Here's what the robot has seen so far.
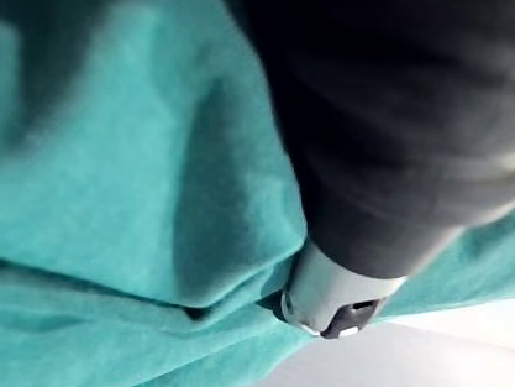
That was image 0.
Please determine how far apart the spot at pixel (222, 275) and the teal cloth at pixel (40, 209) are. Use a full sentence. The straight-line distance between the spot at pixel (222, 275) and the teal cloth at pixel (40, 209) is 3.1 cm.
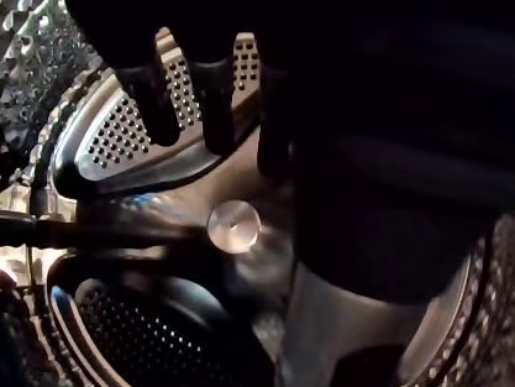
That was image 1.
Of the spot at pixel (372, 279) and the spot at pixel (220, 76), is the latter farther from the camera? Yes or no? Yes.
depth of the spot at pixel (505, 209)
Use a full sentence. The distance from the camera to the spot at pixel (505, 209) comes out to 7.3 cm.
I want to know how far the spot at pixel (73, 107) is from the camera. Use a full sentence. Measured from the camera, the spot at pixel (73, 107) is 49.1 cm away.
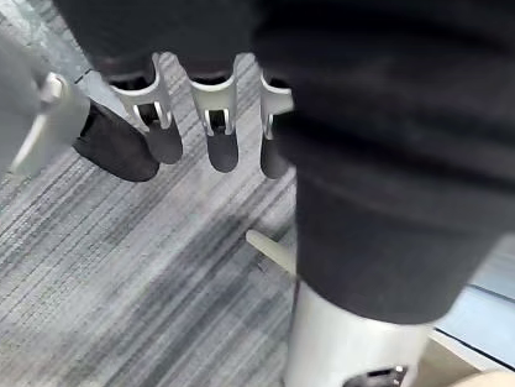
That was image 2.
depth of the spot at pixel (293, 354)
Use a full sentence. From where the picture was taken, the spot at pixel (293, 354) is about 9.3 cm away.
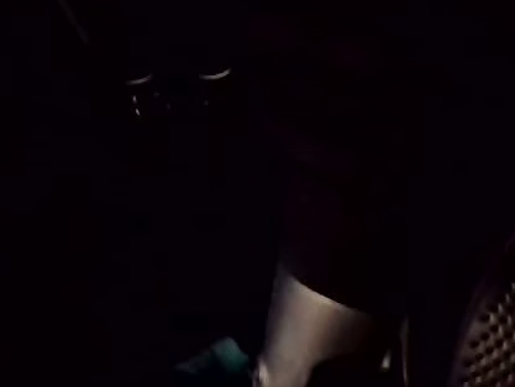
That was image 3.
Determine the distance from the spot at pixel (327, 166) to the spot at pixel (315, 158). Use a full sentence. The real-world distance between the spot at pixel (327, 166) and the spot at pixel (315, 158) is approximately 0.3 cm.
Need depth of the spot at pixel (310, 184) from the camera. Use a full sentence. In this image, the depth of the spot at pixel (310, 184) is roughly 8.6 cm.
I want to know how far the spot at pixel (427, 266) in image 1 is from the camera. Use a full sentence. The spot at pixel (427, 266) in image 1 lies at roughly 8.1 cm from the camera.
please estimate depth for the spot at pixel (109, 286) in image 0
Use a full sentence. Along the camera's viewing axis, the spot at pixel (109, 286) in image 0 is 6.9 cm out.
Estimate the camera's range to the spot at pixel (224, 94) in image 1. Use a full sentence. The distance from the camera to the spot at pixel (224, 94) in image 1 comes out to 18.4 cm.
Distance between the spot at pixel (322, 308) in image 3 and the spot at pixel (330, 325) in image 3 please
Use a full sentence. The Euclidean distance from the spot at pixel (322, 308) in image 3 to the spot at pixel (330, 325) in image 3 measures 0.5 cm.
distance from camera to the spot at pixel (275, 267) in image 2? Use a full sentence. The z-distance from the camera to the spot at pixel (275, 267) in image 2 is 64.6 cm.
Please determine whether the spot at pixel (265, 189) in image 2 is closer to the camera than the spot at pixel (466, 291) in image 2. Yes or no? Yes.
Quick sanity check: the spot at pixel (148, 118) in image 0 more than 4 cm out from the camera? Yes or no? Yes.
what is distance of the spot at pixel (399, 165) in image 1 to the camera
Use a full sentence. The depth of the spot at pixel (399, 165) in image 1 is 7.0 cm.
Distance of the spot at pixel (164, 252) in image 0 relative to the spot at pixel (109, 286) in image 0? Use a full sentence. Going straight from the spot at pixel (109, 286) in image 0 to the spot at pixel (164, 252) in image 0 covers 1.3 cm.
